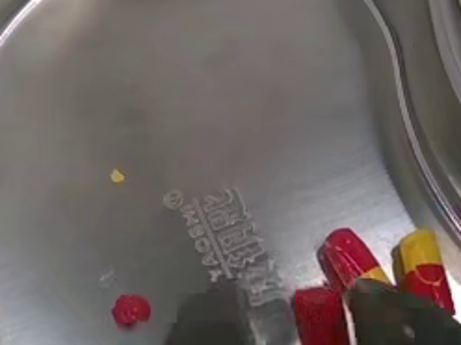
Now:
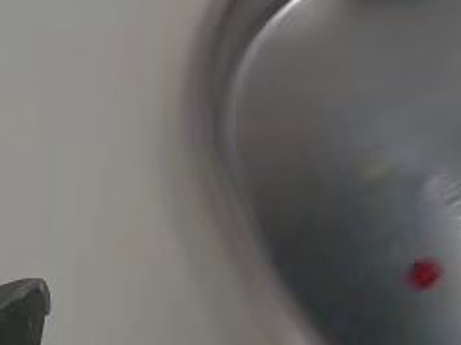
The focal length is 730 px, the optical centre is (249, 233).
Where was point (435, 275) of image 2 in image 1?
[141, 316]
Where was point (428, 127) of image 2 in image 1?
[197, 137]
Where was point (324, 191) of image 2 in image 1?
[51, 187]
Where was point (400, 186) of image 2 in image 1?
[141, 201]
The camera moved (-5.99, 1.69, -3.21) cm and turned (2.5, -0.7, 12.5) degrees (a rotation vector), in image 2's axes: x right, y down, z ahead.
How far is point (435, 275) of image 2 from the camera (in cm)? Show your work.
Match in image 1: (141, 316)
Lens distortion: small
Corrected for the turn = (141, 316) rotated by (-2.5, 0.7, -12.5) degrees = (173, 369)
Disparity in x = 173 - 435 = -262 px
Pixels from centre = 173 - 249 = -76 px
Depth = (focal length × move right - pixels from centre × move ahead) / disparity = (730 × (-5.99) - (-76) × (-3.21)) / (-262) = (-4372.7 - 243.96) / (-262) = -4616.66 / (-262) = 17.6 cm
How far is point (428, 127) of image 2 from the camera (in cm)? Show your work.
Match in image 1: (197, 137)
Lens distortion: small
Corrected for the turn = (197, 137) rotated by (-2.5, 0.7, -12.5) degrees = (190, 182)
Disparity in x = 190 - 428 = -238 px
Pixels from centre = 190 - 249 = -59 px
Depth = (focal length × move right - pixels from centre × move ahead) / disparity = (730 × (-5.99) - (-59) × (-3.21)) / (-238) = (-4372.7 - 189.39) / (-238) = -4562.09 / (-238) = 19.2 cm
